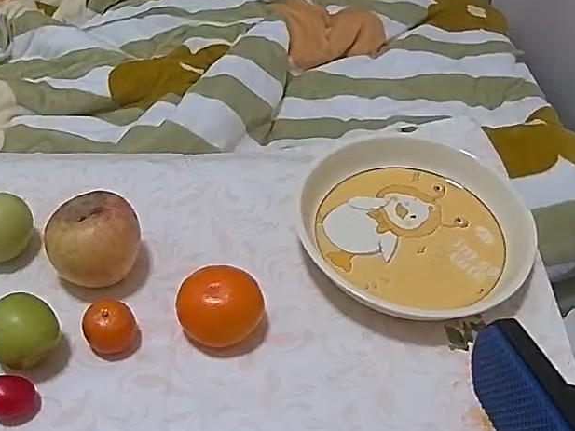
Input: If objects in the photo were listed from top to bottom, which of the red fruit located at 11,399 or the brownish apple would come later?
1) the red fruit 2) the brownish apple
Output: 1)
Input: Of the right or left border of the picture, which does the brownish apple sit away from?
1) right 2) left
Output: 1)
Input: Compared with the red fruit located at 11,399, does the brownish apple have more room between it and the photo's bottom edge?
1) yes 2) no
Output: 1)
Input: If the photo were rotated 180 degrees, which side would the plate located at 415,227 end up on, right or left?
1) right 2) left
Output: 2)
